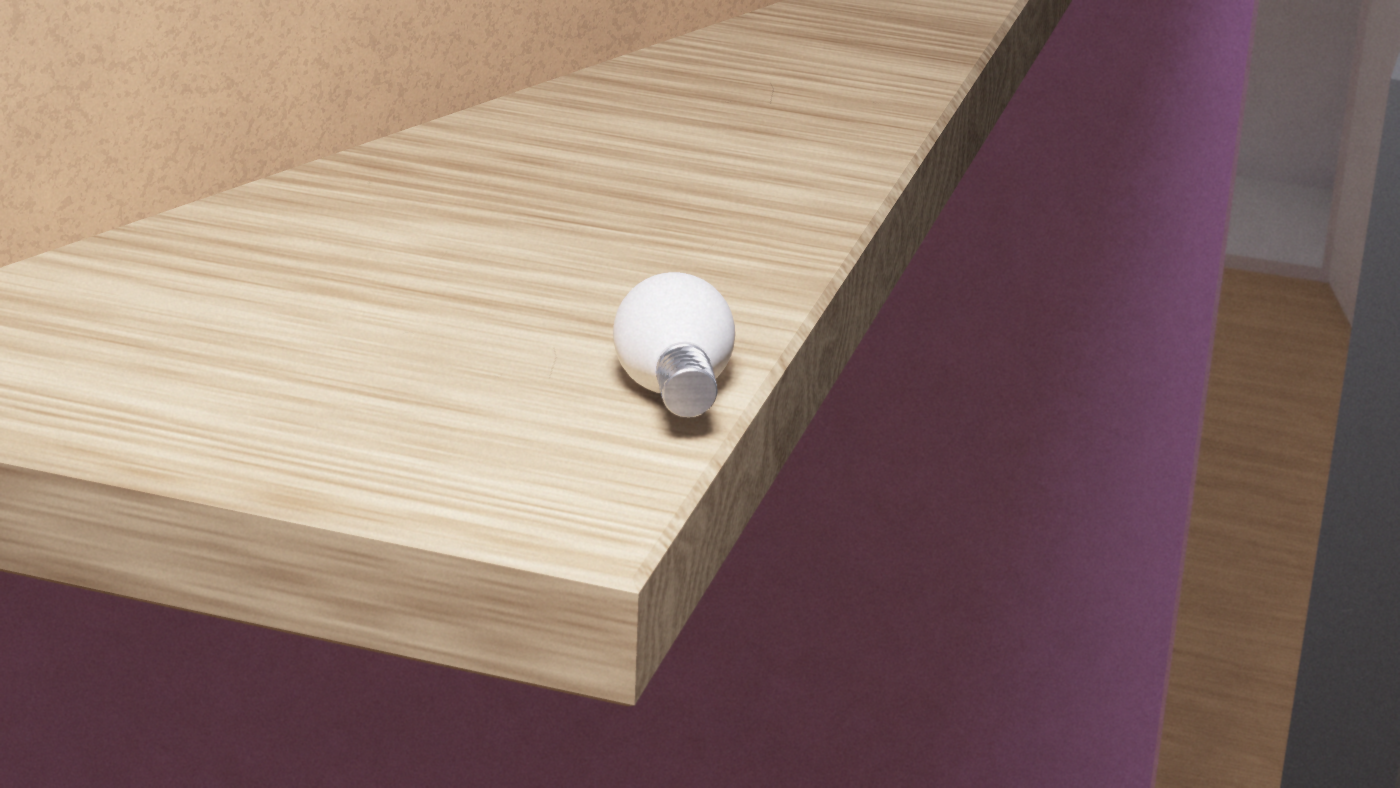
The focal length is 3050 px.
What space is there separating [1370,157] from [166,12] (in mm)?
2192

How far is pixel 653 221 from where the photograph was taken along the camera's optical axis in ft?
2.424

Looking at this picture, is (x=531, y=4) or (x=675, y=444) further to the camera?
(x=531, y=4)

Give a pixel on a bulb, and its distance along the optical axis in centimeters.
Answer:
(675, 339), 64.2 centimeters

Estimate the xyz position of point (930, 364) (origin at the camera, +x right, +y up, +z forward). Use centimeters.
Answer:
(11.5, 1.5, 152.5)

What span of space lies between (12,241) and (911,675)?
965 millimetres

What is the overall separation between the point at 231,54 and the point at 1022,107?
30.20 inches

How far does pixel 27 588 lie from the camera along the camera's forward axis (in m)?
1.775

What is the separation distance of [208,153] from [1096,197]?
784 mm

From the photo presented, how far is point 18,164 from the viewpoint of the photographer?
69.6cm

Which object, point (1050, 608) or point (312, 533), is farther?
point (1050, 608)

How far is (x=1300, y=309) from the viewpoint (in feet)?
9.398

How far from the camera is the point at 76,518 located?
62.8 centimetres

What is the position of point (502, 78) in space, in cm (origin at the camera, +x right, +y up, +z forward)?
(-5.2, 8.3, 80.2)

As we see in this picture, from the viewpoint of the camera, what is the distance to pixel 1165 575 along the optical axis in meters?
1.536

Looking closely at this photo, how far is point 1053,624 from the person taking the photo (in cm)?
157.0

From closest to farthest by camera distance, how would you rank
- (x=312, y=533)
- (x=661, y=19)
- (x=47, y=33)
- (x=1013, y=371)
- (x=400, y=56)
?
(x=312, y=533) → (x=47, y=33) → (x=400, y=56) → (x=661, y=19) → (x=1013, y=371)

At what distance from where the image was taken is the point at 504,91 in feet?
2.637
